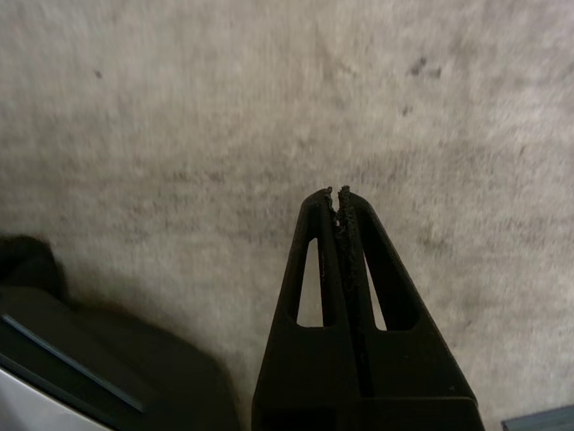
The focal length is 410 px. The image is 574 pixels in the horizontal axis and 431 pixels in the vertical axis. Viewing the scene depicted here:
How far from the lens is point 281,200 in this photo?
46.1 cm

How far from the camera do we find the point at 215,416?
1.273 ft

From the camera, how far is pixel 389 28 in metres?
0.42

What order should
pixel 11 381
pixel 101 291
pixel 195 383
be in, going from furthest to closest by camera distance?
pixel 101 291 > pixel 195 383 > pixel 11 381

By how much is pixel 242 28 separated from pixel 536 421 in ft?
1.92

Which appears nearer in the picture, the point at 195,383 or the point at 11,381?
the point at 11,381

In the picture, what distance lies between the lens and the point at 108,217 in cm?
46.9

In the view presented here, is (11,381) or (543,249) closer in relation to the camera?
(11,381)

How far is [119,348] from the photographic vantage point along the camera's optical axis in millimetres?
339

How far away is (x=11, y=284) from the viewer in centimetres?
38.4

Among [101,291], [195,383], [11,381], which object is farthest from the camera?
[101,291]

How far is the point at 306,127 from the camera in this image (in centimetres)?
44.3

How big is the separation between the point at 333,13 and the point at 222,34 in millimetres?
115

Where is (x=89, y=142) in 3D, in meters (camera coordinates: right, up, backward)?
(-0.216, 0.080, -0.450)

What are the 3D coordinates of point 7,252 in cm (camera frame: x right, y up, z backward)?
(-27.6, -3.6, -40.7)

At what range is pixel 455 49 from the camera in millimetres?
422

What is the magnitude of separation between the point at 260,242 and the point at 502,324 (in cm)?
30.9

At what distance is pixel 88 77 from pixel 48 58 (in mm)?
44

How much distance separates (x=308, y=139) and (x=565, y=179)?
0.963 ft

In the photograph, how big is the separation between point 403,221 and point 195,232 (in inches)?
9.36

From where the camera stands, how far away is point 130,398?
0.30 meters

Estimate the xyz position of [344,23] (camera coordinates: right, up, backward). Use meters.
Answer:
(0.058, 0.197, -0.418)

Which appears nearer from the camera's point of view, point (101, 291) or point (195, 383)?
point (195, 383)
